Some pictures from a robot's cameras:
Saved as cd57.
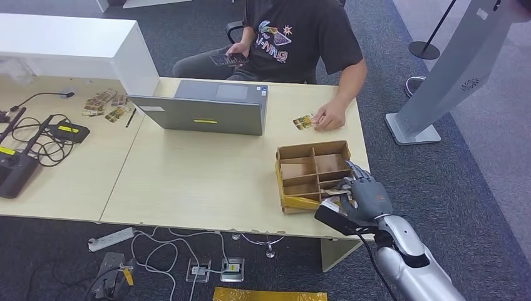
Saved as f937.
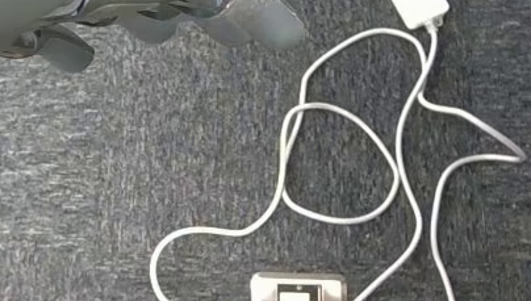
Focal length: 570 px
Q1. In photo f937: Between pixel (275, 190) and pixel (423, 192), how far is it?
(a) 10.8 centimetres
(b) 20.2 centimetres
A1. b

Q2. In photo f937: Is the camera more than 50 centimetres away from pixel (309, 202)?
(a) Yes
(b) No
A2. a

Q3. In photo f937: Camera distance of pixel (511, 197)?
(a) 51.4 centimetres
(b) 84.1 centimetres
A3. b

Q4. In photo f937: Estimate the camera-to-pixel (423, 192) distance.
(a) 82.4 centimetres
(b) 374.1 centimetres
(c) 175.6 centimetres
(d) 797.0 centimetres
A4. a

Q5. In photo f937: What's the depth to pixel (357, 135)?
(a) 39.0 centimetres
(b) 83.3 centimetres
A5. b

